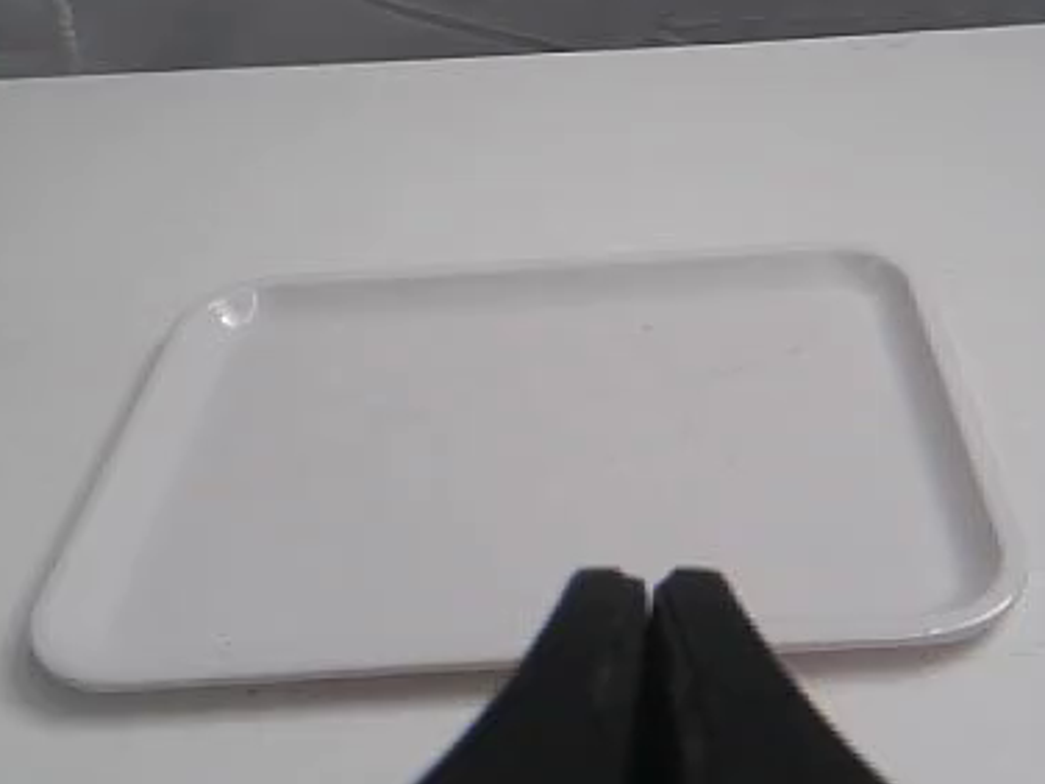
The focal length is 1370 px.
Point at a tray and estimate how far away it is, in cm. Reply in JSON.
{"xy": [551, 443], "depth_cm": 43.5}
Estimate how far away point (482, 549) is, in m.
0.395
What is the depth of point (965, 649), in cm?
35.5
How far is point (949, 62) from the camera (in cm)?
67.4
